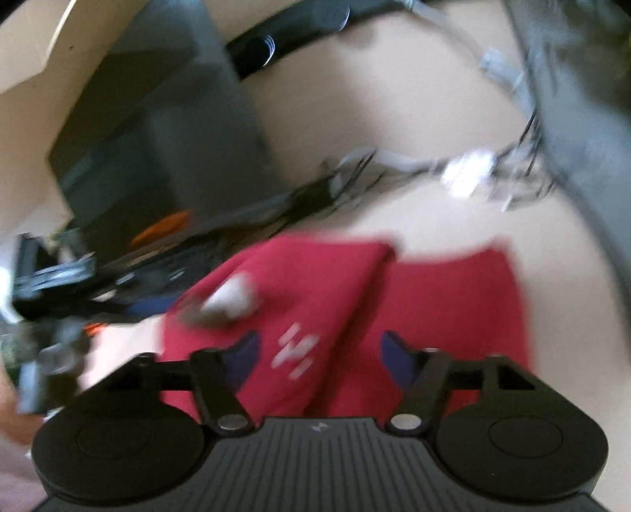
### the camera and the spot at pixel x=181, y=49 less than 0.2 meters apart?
No.

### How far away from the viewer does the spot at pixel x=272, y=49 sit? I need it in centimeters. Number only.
44.3

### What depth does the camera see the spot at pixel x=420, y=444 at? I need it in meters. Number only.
0.049

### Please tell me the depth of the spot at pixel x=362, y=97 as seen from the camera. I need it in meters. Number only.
0.477

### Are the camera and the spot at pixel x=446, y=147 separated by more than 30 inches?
No.

